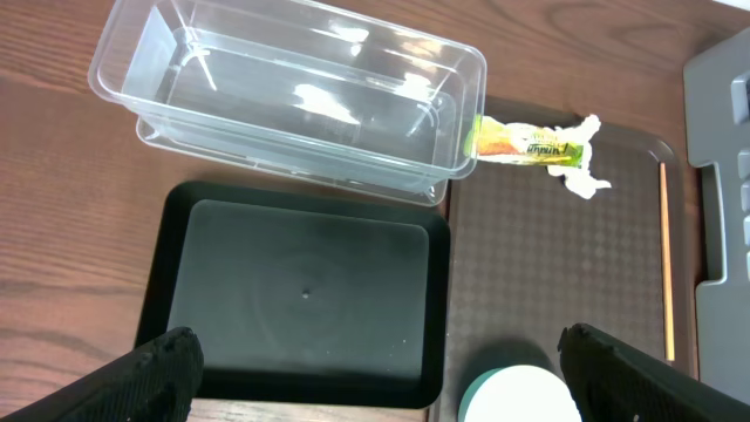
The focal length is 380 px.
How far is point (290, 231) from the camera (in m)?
0.391
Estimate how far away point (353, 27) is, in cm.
35.5
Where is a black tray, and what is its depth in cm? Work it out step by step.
Location: (300, 279)
Edge pixels: (149, 283), (444, 321)
Size in pixels = √((444 − 149)² + (321 − 283)²) = 297 px
True size ≈ 28.7 cm
Depth = focal length × true size / size in pixels = 380 × 28.7 / 297 = 36.7 cm
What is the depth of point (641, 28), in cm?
53.4
